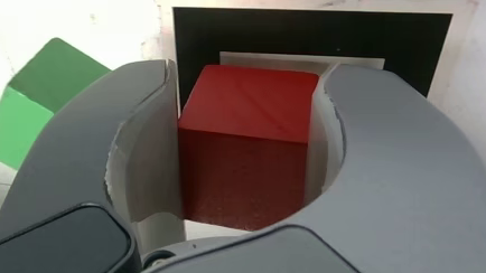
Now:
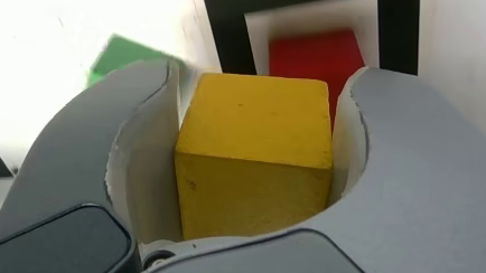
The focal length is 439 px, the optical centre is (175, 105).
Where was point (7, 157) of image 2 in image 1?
out of view
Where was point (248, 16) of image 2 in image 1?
[223, 54]
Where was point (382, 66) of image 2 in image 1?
hidden
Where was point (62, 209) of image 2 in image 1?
on the gripper
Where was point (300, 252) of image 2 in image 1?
on the gripper
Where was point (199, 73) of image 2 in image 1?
hidden
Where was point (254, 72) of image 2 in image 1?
hidden
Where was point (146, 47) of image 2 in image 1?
[92, 60]
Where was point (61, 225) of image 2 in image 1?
on the gripper
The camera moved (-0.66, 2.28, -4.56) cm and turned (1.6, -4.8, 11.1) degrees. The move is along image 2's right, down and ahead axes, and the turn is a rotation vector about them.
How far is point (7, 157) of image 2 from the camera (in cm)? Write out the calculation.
Same point in image 1: out of view, so can't triangulate
Depth by eye ≈ 30.8 cm
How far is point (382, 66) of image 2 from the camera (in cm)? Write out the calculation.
Same point in image 1: hidden, so can't triangulate
Depth by eye ≈ 22.2 cm
